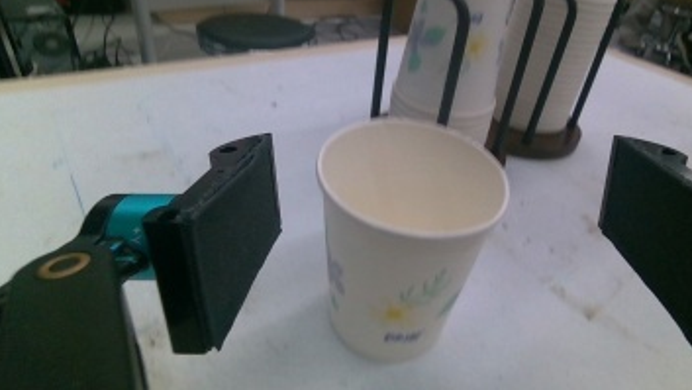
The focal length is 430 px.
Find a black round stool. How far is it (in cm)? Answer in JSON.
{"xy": [236, 32], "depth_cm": 110.3}
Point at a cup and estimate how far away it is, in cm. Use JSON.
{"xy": [414, 185], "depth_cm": 19.1}
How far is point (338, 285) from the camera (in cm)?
16.2
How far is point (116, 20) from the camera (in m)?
2.026
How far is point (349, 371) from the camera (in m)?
0.171
